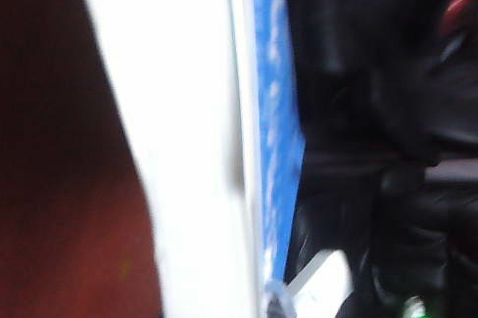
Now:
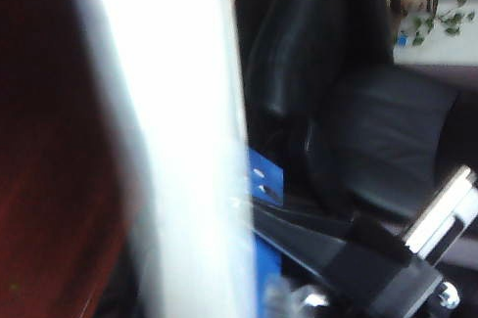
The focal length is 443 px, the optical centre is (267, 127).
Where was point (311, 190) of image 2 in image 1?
[390, 141]
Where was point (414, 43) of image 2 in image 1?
out of view
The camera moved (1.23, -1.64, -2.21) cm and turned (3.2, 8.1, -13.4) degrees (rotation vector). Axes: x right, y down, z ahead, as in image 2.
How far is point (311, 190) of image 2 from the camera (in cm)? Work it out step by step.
Match in image 1: (390, 141)
Lens distortion: small
Corrected for the turn = (390, 141) rotated by (-3.2, -8.1, 13.4) degrees = (316, 185)
Shift in x = 316 - 311 = 5 px, too small to triangulate
Depth by eye ≈ 136.7 cm
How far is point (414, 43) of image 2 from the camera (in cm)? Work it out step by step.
Match in image 1: out of view, so can't triangulate
Depth by eye ≈ 148.3 cm
